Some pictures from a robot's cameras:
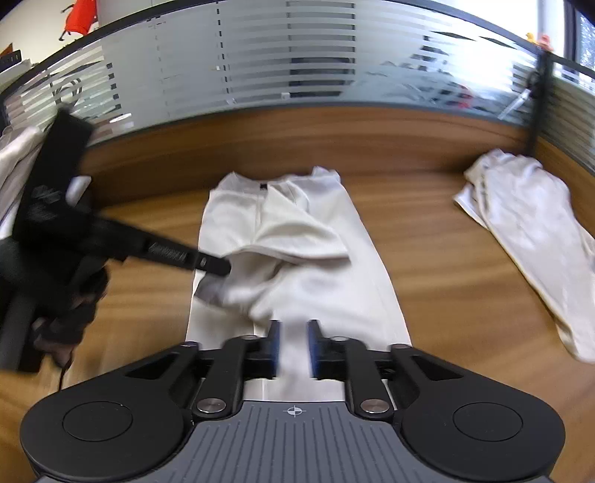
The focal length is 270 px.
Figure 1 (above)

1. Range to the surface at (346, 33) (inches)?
Roughly 12.4 inches.
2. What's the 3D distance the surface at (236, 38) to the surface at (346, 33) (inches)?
They're about 6.5 inches apart.
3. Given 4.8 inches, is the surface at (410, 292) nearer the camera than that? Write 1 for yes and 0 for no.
0
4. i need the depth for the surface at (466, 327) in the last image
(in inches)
The depth is 9.5 inches.
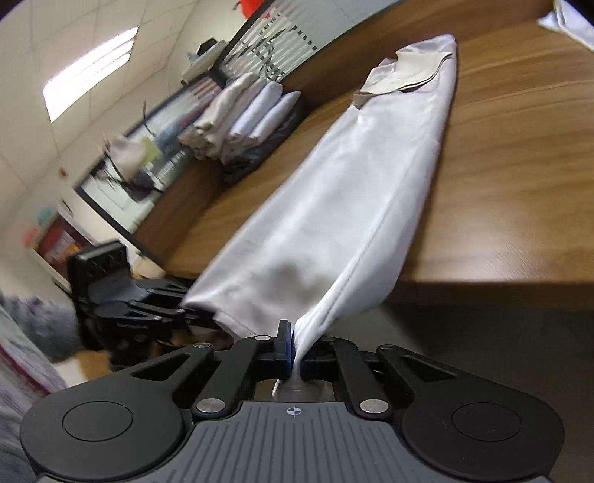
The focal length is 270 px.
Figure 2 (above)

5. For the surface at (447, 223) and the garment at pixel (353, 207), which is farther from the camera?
The garment at pixel (353, 207) is the more distant one.
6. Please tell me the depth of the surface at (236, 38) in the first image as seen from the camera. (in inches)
I'd estimate 12.1 inches.
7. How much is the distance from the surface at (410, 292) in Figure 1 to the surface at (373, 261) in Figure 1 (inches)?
Around 2.2 inches.
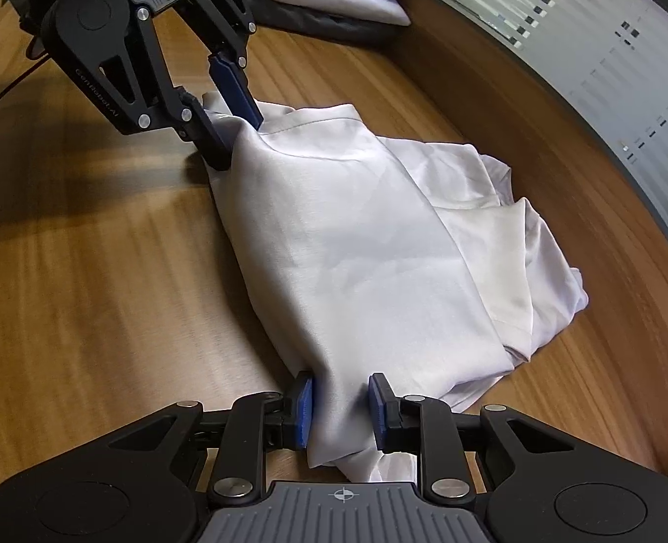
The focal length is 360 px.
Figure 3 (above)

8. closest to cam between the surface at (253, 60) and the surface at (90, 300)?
The surface at (90, 300) is closer to the camera.
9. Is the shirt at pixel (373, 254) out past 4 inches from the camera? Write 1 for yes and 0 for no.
1
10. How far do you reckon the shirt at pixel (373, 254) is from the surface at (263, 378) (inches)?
~3.0 inches
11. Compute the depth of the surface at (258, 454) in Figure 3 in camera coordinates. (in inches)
2.6 inches or so.
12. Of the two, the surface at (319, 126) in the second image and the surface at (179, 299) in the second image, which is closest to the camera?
The surface at (179, 299) in the second image is in front.
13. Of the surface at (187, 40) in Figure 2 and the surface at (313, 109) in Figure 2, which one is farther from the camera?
Probably the surface at (187, 40) in Figure 2.
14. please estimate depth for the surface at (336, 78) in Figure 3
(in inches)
Its depth is about 15.6 inches.
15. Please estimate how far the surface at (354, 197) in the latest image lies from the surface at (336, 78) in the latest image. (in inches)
It comes to 11.6 inches.
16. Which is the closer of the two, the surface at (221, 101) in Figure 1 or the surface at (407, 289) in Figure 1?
The closer one is the surface at (407, 289) in Figure 1.
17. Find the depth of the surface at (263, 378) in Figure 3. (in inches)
It's roughly 6.5 inches from the lens.
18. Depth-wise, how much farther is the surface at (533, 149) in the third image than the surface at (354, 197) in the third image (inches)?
Approximately 7.4 inches.
